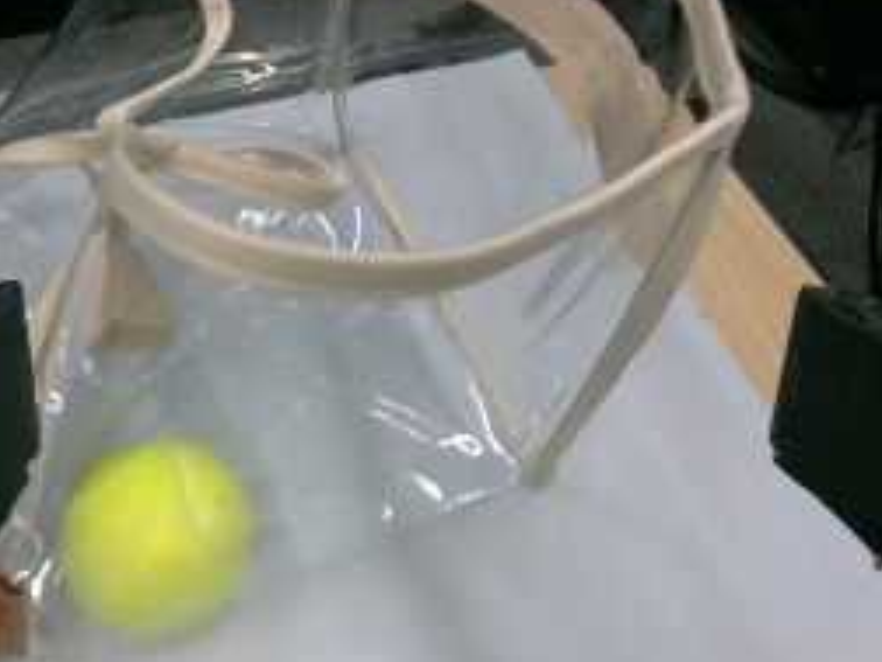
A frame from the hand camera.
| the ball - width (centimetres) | 6.9 |
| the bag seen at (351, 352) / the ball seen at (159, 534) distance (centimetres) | 13.8 |
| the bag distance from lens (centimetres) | 36.1 |
